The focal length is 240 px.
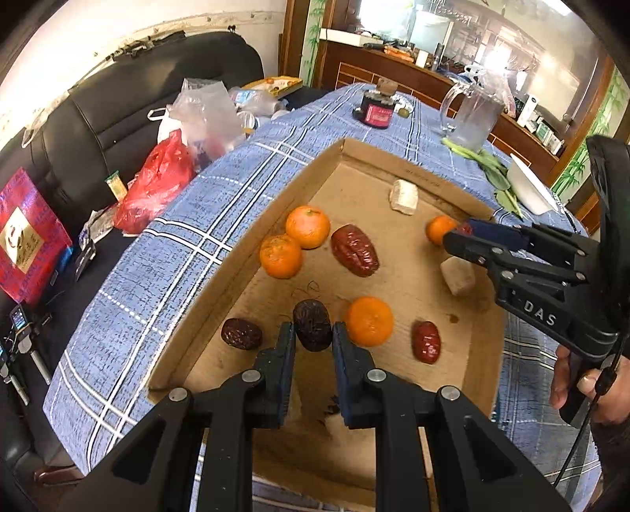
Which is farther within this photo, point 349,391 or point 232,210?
point 232,210

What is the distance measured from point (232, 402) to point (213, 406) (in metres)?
0.010

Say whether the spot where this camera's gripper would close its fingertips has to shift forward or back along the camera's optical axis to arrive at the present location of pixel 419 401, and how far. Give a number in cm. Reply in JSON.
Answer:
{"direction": "back", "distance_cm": 6.2}

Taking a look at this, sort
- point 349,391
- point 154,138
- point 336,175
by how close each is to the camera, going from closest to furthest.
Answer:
point 349,391 < point 336,175 < point 154,138

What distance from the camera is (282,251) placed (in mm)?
166

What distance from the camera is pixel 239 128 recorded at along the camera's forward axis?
25.35 inches

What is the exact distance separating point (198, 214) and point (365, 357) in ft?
0.593

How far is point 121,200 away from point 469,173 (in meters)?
0.981

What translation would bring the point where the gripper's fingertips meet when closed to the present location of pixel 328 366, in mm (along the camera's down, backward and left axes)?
(33, -21, -10)

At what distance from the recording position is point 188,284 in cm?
16.4

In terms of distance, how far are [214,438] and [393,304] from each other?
0.533ft

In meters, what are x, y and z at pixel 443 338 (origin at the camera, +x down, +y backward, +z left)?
(0.060, -0.173, -0.108)

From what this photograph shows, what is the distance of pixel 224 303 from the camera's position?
0.510ft

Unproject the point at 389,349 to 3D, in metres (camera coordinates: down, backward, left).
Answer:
(0.062, -0.163, -0.055)

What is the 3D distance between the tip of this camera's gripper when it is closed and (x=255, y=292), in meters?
0.063

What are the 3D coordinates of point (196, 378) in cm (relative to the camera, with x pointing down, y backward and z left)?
(7.6, -13.5, 7.8)

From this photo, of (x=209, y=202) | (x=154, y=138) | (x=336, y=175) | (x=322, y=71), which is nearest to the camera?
(x=209, y=202)

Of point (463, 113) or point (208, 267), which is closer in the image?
point (208, 267)

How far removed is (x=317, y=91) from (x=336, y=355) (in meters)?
1.227

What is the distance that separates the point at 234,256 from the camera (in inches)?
5.96

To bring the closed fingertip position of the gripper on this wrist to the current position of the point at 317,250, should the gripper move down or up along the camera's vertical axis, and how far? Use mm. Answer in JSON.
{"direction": "up", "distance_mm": 47}

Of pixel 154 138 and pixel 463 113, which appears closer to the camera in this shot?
pixel 463 113

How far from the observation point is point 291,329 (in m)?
0.113

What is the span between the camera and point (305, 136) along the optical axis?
28.7cm

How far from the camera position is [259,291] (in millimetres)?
175

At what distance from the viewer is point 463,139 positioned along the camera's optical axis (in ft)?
1.185

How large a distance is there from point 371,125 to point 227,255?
1.137 ft
